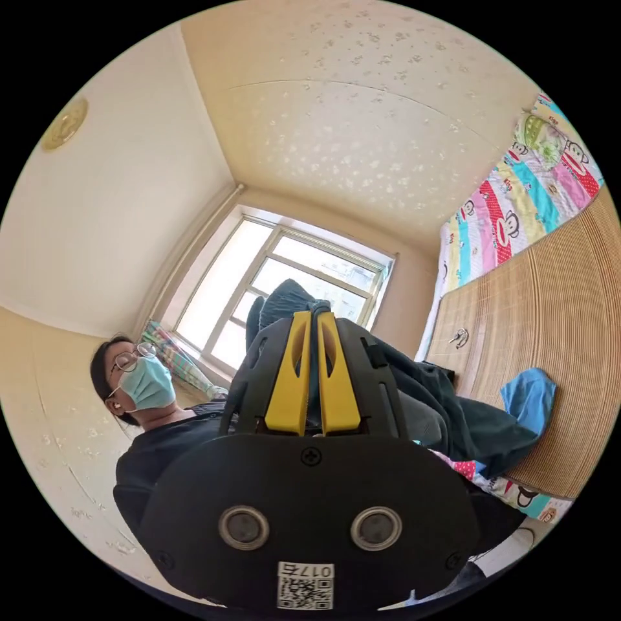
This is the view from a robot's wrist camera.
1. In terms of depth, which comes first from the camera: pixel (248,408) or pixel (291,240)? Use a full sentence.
Pixel (248,408) and pixel (291,240) differ in depth, and the closer of them is pixel (248,408).
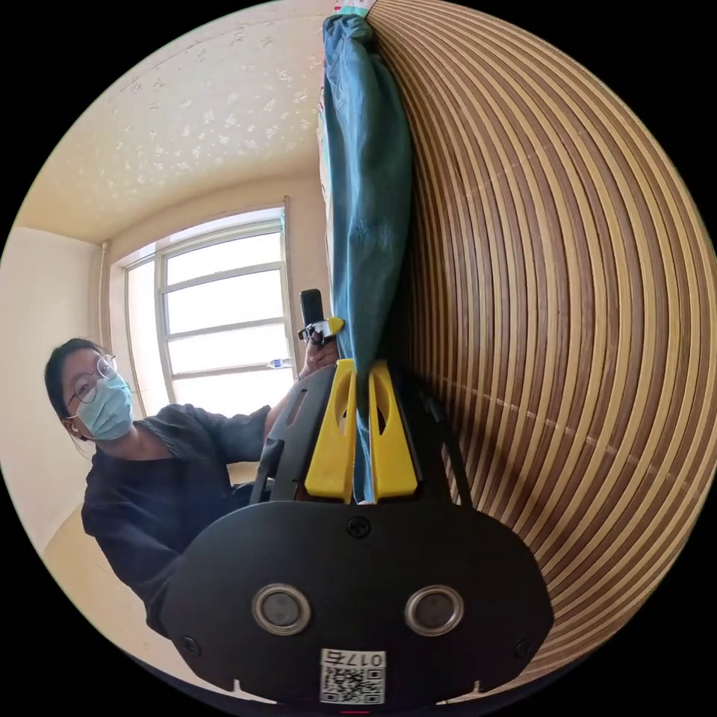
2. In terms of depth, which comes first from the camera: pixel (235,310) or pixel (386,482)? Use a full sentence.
Pixel (235,310) and pixel (386,482) differ in depth, and the closer of them is pixel (386,482).
